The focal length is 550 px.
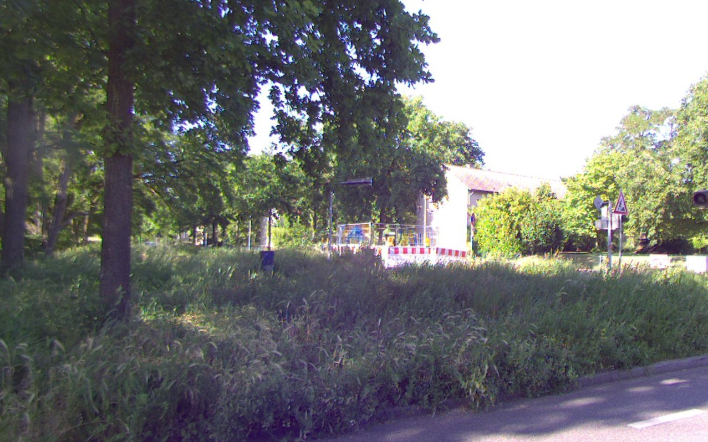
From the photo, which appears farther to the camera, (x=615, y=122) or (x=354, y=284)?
(x=615, y=122)

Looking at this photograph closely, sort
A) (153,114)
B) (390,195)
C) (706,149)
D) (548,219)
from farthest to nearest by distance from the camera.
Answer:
1. (548,219)
2. (390,195)
3. (706,149)
4. (153,114)

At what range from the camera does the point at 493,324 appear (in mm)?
6161

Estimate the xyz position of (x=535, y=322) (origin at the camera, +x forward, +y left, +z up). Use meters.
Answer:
(6.44, -2.21, -1.19)

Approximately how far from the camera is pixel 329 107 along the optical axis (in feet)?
22.3

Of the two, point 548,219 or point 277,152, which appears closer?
point 277,152

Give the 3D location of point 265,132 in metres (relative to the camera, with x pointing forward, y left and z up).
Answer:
(7.97, 1.24, 1.21)

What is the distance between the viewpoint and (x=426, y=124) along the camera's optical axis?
3222 centimetres

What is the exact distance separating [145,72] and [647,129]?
182 ft

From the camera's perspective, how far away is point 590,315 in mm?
6060

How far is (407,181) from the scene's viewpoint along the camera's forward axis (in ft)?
102

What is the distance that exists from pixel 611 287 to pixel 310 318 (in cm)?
436

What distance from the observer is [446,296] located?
806 cm

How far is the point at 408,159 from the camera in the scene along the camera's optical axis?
33.5 m

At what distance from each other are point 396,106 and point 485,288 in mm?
3515

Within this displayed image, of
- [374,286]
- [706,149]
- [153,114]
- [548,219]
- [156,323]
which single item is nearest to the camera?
[156,323]

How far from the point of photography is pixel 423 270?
9290mm

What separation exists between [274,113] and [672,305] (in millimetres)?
6779

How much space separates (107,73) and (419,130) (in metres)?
27.1

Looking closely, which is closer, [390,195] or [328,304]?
[328,304]

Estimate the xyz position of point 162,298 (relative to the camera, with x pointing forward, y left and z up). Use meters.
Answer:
(7.47, 2.52, -1.00)

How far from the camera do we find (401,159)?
35.1 metres

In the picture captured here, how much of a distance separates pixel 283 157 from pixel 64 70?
3.03 metres
